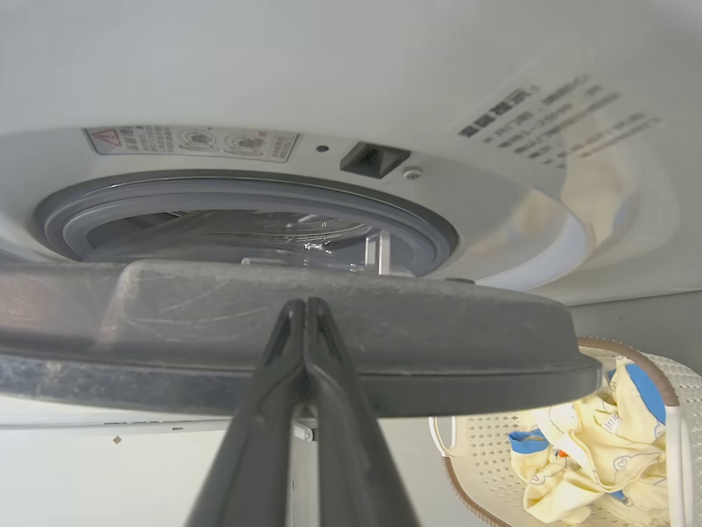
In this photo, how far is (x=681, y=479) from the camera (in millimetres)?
344

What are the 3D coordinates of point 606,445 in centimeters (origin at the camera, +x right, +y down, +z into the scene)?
(27.9, 20.0, 42.5)

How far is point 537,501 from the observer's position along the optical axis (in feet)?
1.489

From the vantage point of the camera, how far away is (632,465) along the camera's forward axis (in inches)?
15.77

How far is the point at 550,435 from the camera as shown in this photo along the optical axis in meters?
0.462

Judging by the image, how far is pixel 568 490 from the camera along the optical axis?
1.408 ft

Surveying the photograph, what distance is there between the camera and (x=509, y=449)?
54.3cm

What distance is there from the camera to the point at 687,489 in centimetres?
34.3

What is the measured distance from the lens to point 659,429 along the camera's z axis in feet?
1.307

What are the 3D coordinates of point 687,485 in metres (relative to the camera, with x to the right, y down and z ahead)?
(0.300, 0.199, 0.344)

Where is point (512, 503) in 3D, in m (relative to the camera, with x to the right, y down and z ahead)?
(0.201, 0.299, 0.474)

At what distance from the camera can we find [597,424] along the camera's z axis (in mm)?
444
